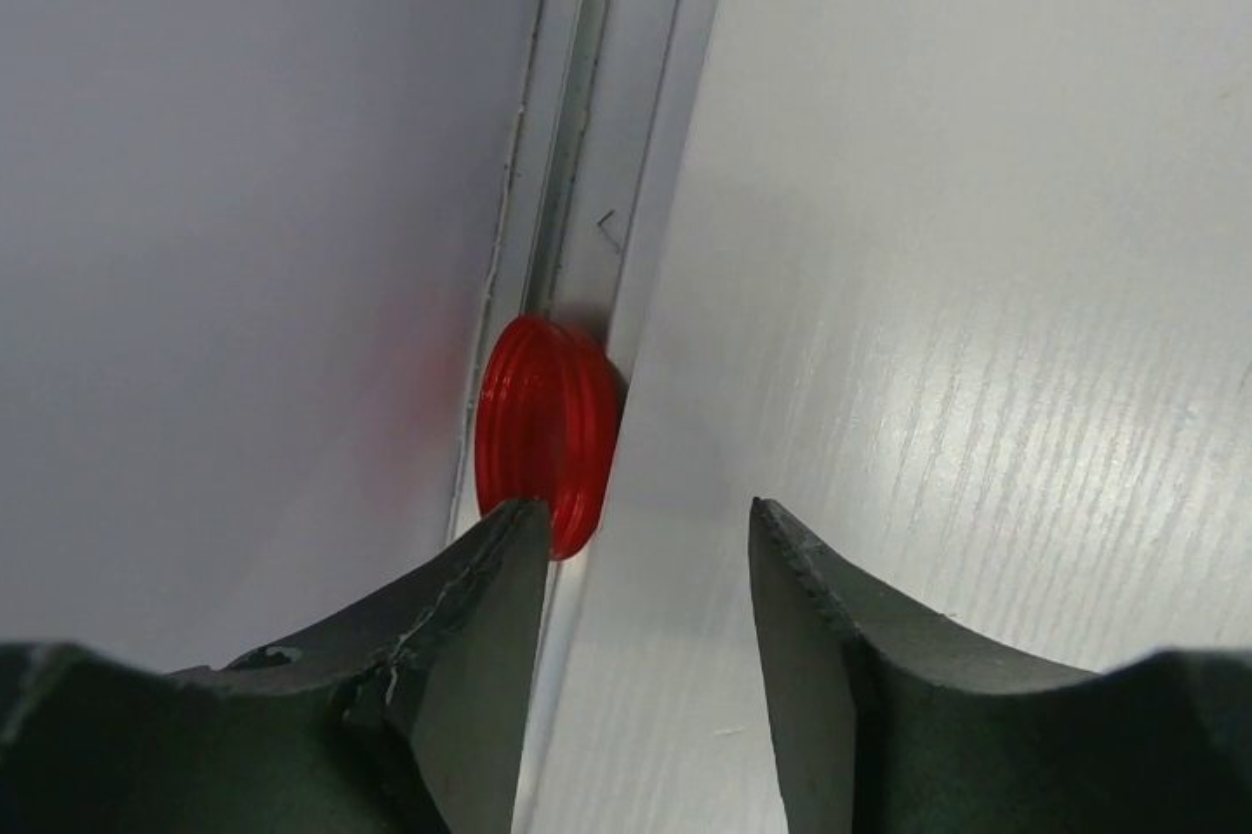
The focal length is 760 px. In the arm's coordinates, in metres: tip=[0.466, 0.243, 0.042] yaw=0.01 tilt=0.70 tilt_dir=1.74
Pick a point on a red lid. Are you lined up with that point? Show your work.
Red lid: pixel (548, 390)
Where the gripper would land if lowered vertically: (662, 483)
Gap right in the picture ≈ -0.029 m
Gap up in the picture ≈ 0.020 m
Picture right, in the arm's axes = (cos(yaw), sin(yaw)) = (cos(0.01), sin(0.01)) = (1.000, 0.010)
Picture up, in the arm's axes = (-sin(yaw), cos(yaw)) = (-0.010, 1.000)
Move = gap right × picture right + gap up × picture up = -0.029 × (1.000, 0.010) + 0.020 × (-0.010, 1.000) = (-0.029, 0.020) m
Target = tip + move = (0.466, 0.243) + (-0.029, 0.020) = (0.437, 0.263) m
Distance to move = √((-0.029)² + 0.020²) = 0.035 m
Lined up (within 0.02 m)? 0.035 ≥ 0.02, so no
